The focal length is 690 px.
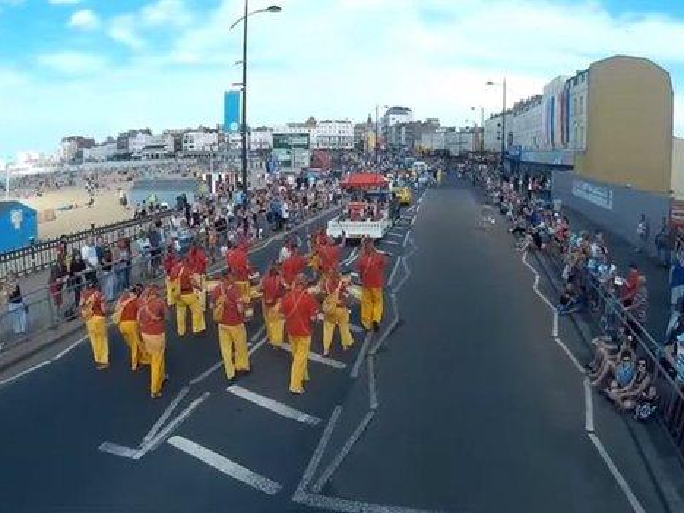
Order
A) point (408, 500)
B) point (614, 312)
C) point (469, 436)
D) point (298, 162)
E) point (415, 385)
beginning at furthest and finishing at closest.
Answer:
point (298, 162)
point (614, 312)
point (415, 385)
point (469, 436)
point (408, 500)

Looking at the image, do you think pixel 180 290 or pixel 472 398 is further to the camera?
pixel 180 290

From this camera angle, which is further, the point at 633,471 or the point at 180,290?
the point at 180,290

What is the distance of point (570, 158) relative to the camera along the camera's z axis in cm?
4671

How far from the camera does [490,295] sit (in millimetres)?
17564

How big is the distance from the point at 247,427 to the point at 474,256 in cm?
1643

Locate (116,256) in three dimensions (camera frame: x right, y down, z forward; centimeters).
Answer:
(-602, 0, 1857)

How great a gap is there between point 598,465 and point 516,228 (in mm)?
22775

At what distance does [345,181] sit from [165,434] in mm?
24355

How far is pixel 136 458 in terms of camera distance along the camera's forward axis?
836 cm

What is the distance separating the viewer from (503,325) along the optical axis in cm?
1463

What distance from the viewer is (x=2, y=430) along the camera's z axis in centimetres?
933

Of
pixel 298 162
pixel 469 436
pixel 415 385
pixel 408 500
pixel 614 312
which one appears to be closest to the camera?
pixel 408 500

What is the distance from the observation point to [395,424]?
9.31 metres

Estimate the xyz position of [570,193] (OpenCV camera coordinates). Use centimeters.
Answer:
(1375, -378, 4122)

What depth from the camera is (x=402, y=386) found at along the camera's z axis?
35.5 ft

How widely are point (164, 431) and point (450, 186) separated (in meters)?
63.2

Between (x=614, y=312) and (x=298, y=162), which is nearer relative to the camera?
(x=614, y=312)

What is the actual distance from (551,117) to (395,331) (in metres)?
46.1

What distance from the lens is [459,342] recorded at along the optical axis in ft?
43.5

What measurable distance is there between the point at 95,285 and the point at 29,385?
4681 mm

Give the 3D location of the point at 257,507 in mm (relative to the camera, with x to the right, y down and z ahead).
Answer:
(-876, 2624, 7227)

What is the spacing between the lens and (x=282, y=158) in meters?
64.3
